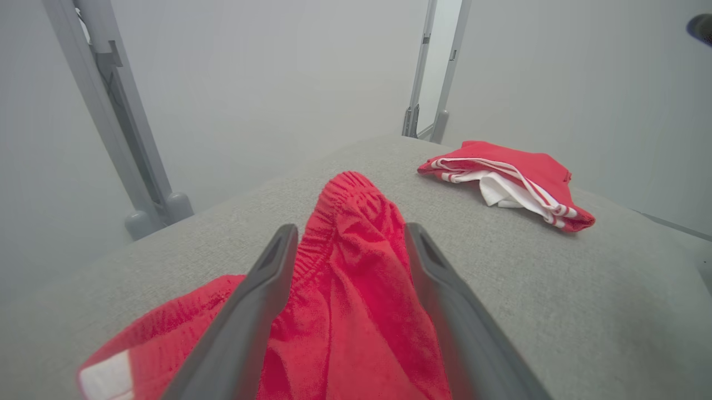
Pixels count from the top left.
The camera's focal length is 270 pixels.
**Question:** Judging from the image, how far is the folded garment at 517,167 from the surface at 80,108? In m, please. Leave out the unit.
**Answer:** 0.573

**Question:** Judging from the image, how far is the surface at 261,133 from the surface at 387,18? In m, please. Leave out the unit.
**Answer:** 0.538

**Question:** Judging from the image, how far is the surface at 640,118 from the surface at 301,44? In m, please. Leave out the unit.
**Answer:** 0.918

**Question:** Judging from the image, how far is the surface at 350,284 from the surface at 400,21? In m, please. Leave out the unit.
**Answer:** 0.973

